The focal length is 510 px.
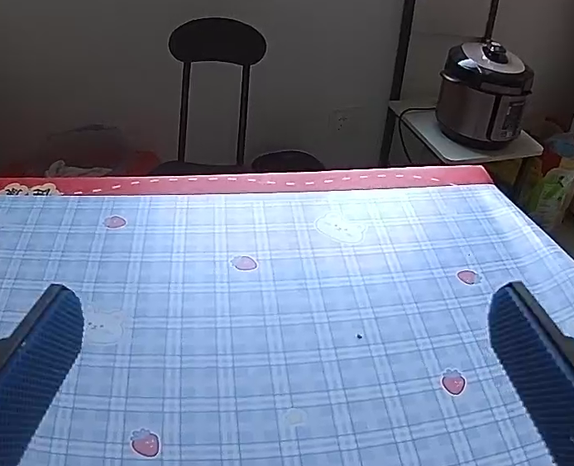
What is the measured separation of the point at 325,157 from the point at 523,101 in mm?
716

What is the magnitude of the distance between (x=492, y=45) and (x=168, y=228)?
116.2 centimetres

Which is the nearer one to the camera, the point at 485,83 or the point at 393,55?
the point at 485,83

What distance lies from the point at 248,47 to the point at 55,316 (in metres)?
1.19

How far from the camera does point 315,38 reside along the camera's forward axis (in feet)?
4.77

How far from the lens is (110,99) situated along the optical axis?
1.39 metres

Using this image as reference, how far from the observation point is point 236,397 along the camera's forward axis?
0.47 m

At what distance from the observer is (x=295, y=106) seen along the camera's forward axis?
159.3 centimetres

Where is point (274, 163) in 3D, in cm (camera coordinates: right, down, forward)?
(-4.1, -22.2, 161.4)

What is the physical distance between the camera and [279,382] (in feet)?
1.58

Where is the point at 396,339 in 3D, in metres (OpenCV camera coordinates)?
(0.115, 0.116, 0.530)

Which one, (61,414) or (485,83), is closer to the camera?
(61,414)

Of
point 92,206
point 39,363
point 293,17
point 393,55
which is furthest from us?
point 393,55

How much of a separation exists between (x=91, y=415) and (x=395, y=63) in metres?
1.46

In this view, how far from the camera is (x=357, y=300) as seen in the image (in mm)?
570

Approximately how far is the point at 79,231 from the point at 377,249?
38.1 cm

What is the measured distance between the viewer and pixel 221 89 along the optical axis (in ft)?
4.82

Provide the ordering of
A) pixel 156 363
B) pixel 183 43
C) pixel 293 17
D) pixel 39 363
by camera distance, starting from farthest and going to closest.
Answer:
pixel 293 17, pixel 183 43, pixel 156 363, pixel 39 363

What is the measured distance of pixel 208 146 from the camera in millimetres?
1587

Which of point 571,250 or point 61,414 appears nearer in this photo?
point 61,414

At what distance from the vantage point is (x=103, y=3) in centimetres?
119.7

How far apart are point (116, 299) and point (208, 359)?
0.13 metres

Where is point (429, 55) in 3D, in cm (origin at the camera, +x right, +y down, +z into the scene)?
(48.3, -58.4, 159.2)
